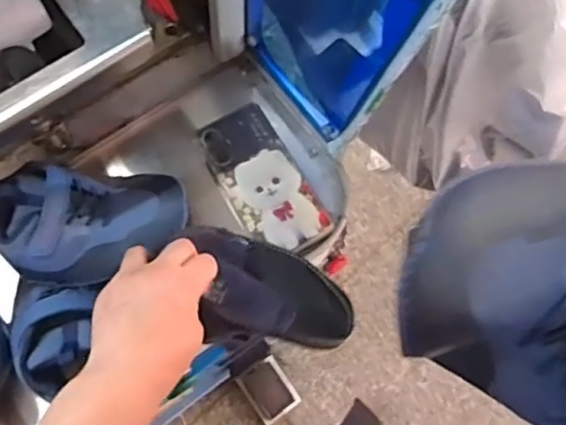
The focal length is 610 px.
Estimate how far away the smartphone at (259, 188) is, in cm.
61.2
